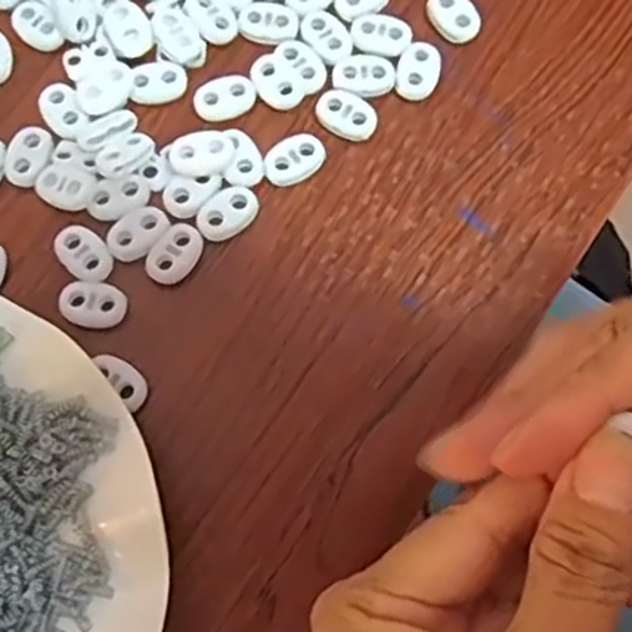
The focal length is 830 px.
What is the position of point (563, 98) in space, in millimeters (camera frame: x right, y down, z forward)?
(91, -80, 315)

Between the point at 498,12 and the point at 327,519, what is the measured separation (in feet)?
0.658

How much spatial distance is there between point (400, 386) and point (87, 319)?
0.107m

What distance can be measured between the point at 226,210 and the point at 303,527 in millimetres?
111

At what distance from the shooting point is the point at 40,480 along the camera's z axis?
9.65 inches

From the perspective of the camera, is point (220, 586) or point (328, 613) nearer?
point (328, 613)

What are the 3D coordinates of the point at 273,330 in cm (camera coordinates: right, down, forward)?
(-1.4, 0.5, 28.2)

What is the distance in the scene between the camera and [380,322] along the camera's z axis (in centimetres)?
28.6

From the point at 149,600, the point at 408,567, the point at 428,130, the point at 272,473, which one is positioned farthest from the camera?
the point at 428,130

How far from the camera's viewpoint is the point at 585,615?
6.56 inches

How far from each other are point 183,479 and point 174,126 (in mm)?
129

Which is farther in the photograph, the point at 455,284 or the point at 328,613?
the point at 455,284

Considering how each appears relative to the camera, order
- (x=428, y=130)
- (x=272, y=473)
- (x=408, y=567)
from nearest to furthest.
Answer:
1. (x=408, y=567)
2. (x=272, y=473)
3. (x=428, y=130)

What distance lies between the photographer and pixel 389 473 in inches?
10.62

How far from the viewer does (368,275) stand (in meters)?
0.291

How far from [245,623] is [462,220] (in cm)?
15.5

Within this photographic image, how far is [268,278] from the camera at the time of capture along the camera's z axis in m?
0.288

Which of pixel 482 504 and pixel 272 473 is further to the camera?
pixel 272 473

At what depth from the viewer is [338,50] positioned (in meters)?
0.310

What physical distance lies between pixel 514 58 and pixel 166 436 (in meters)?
0.189

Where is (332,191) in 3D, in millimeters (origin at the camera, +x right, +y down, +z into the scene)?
(6, -45, 299)

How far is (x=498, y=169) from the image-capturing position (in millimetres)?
305

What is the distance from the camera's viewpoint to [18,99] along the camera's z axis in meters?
0.302
